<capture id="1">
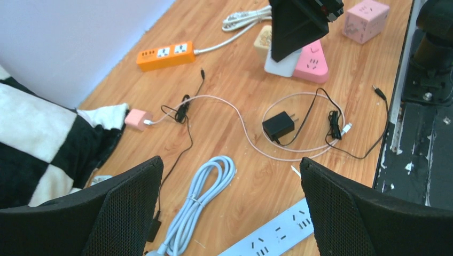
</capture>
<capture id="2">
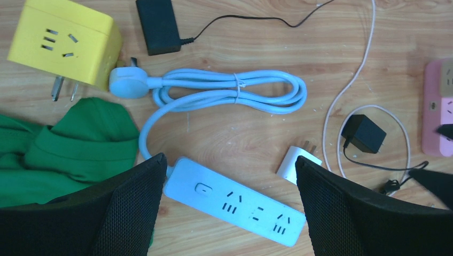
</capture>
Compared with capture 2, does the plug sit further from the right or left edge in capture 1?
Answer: right
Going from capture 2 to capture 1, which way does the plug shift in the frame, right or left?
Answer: left
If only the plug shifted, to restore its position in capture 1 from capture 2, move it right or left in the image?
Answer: left
